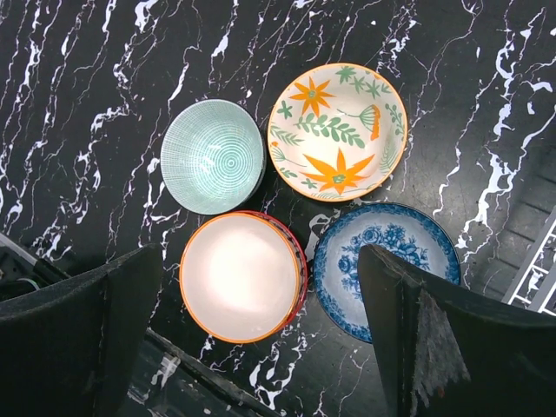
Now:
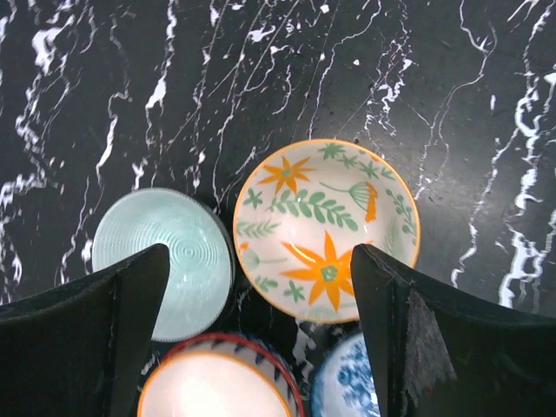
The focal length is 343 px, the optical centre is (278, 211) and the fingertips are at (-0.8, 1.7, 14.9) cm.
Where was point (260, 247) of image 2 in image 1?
[286, 150]
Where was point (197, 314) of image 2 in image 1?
[233, 200]
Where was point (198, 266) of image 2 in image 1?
[237, 173]
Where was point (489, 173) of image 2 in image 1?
[473, 106]
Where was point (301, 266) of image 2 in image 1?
[317, 173]
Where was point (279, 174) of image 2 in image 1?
[306, 94]
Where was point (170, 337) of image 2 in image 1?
[210, 213]
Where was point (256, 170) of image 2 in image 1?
[289, 87]
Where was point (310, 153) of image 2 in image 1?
[330, 76]
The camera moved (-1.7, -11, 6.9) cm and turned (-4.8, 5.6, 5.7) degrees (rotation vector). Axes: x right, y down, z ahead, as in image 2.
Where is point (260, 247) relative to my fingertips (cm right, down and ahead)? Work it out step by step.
In image 1: (286, 150)
Lens distortion: small
Without the rotation = (286, 150) rotated by (4.8, -5.6, -5.7) degrees = (245, 121)
Shift in y = 121 - 247 = -126 px
Pixels from centre = 121 - 211 = -90 px
Depth = (focal length * move down - pixels from centre * move ahead) / shift = (343 * (-11) - (-90) * 6.9) / (-126) = (-3773 - (-621)) / (-126) = -3152 / (-126) = 25.0 cm
Right of the camera = (x - centre x) * depth / focal length = (260 - 278) * 25.0 / 343 = -1.3 cm
Down from the camera = (y - centre y) * depth / focal length = (247 - 211) * 25.0 / 343 = 2.6 cm
Offset = (right, down, depth) - fingertips = (-1.3, 2.6, 25.0) - (-0.8, 1.7, 14.9) = (-0.5, 0.9, 10.1) cm
Between the fingers? no
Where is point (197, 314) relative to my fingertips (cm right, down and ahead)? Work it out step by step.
In image 1: (233, 200)
Lens distortion: small
Without the rotation = (233, 200) rotated by (4.8, -5.6, -5.7) degrees = (196, 177)
Shift in y = 177 - 314 = -137 px
Pixels from centre = 177 - 211 = -34 px
Depth = (focal length * move down - pixels from centre * move ahead) / shift = (343 * (-11) - (-34) * 6.9) / (-137) = (-3773 - (-234.6)) / (-137) = -3538.4 / (-137) = 25.8 cm
Right of the camera = (x - centre x) * depth / focal length = (197 - 278) * 25.8 / 343 = -6.1 cm
Down from the camera = (y - centre y) * depth / focal length = (314 - 211) * 25.8 / 343 = 7.7 cm
Offset = (right, down, depth) - fingertips = (-6.1, 7.7, 25.8) - (-0.8, 1.7, 14.9) = (-5.3, 6.0, 10.9) cm
Between the fingers? no
